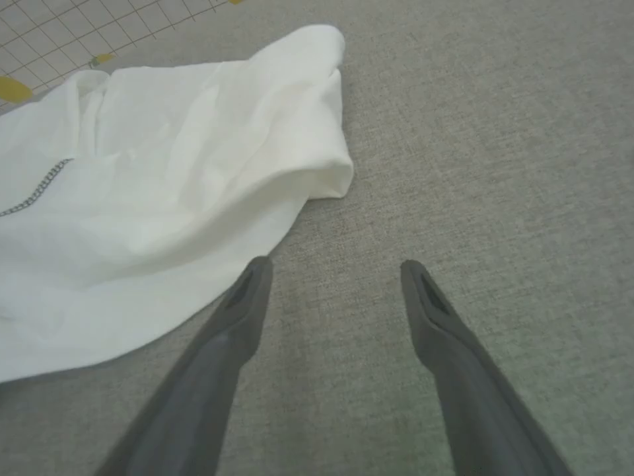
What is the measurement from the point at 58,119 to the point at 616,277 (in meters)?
0.272

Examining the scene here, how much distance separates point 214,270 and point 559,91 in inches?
6.31

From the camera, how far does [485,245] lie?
4.31 inches

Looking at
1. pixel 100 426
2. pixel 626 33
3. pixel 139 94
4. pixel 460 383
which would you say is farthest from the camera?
pixel 139 94

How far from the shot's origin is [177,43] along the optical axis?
9.19 inches

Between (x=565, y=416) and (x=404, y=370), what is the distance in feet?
0.146

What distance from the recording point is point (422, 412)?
0.095m

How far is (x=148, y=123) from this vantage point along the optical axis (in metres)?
0.176

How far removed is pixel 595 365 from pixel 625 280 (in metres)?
0.029

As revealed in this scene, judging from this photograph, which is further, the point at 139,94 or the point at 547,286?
the point at 139,94

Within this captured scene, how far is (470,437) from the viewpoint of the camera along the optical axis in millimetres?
61

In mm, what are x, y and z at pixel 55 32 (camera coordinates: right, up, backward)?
(-527, 416, -636)

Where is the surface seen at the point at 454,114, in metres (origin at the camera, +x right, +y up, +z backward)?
(0.059, 0.052, -0.136)

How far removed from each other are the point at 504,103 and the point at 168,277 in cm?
15.8

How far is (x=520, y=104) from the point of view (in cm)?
13.2

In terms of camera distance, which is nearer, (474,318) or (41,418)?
(474,318)

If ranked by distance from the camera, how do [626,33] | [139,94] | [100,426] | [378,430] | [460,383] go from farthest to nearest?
[139,94] > [626,33] > [100,426] > [378,430] > [460,383]

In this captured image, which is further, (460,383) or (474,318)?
(474,318)

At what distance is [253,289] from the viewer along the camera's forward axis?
9.2 cm

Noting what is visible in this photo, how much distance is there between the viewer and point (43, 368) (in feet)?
0.424

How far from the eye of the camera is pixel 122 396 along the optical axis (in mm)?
119

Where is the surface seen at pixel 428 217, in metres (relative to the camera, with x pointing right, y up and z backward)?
(0.041, 0.008, -0.118)
